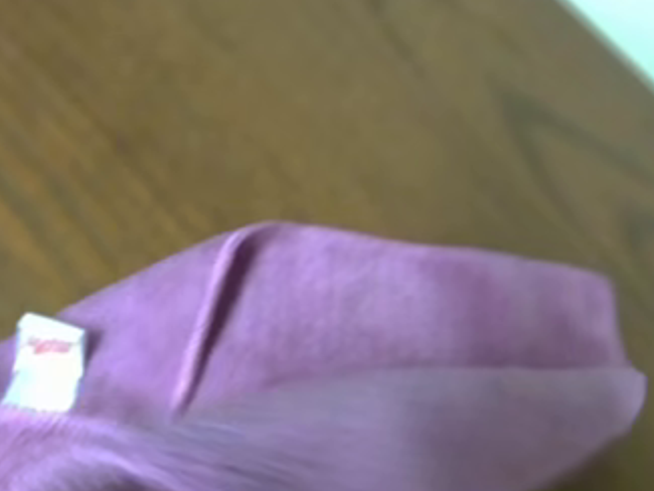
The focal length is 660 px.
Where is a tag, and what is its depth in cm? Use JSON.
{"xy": [41, 389], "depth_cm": 22.5}
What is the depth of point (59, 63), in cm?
27.1
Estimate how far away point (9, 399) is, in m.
0.220
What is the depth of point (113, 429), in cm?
22.0
